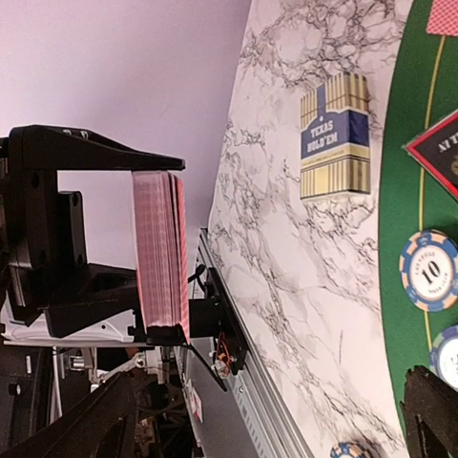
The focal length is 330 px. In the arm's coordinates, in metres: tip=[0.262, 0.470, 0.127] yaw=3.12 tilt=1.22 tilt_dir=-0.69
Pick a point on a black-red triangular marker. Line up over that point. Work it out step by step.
Black-red triangular marker: pixel (457, 150)
Where the gripper would land: (456, 344)
Gap right in the image ~ 0.010 m
Gap up in the image ~ 0.095 m
Image right, in the arm's axes = (cos(yaw), sin(yaw)) = (cos(3.12), sin(3.12)) = (-1.000, 0.022)
Image up, in the arm's axes = (-sin(yaw), cos(yaw)) = (-0.022, -1.000)
Move = gap right * image right + gap up * image up = 0.010 * (-1.000, 0.022) + 0.095 * (-0.022, -1.000) = (-0.012, -0.095) m
Goal = tip + move = (0.262, 0.470) + (-0.012, -0.095) = (0.250, 0.375) m
Length of the move = sqrt((-0.012)**2 + (-0.095)**2) = 0.096 m
Lined up before the move (within 0.02 m)? 0.096 >= 0.02, so no
